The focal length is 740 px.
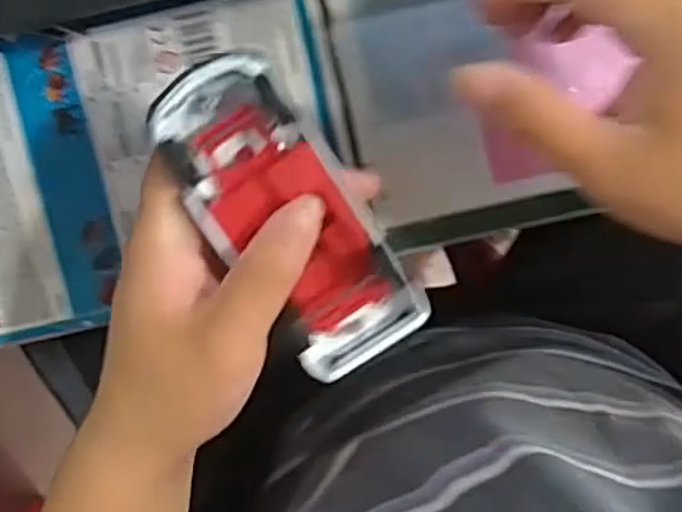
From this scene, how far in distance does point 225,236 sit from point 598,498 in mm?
169

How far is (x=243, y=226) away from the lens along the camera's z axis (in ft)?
0.913

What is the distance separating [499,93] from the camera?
0.264 meters

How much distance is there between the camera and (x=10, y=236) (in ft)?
1.158

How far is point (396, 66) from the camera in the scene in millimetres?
352

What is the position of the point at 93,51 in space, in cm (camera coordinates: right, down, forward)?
(-11.8, -9.8, 34.3)

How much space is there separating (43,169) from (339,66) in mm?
152

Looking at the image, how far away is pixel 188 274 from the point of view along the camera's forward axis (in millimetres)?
279

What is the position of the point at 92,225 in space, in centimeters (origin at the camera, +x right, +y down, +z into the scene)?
(-12.3, -1.6, 35.9)

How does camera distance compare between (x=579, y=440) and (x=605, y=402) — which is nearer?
(x=579, y=440)

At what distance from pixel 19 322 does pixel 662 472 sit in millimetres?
293

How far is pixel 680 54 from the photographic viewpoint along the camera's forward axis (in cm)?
23.6

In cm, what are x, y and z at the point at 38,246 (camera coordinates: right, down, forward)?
(-14.9, -0.5, 35.6)

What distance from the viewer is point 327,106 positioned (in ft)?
1.171

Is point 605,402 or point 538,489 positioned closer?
point 538,489

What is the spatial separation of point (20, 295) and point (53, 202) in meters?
0.049

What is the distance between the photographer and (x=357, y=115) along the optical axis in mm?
358

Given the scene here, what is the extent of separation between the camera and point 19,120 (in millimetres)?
346

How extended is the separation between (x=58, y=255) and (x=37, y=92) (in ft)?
0.260

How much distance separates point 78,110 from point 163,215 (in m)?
0.107
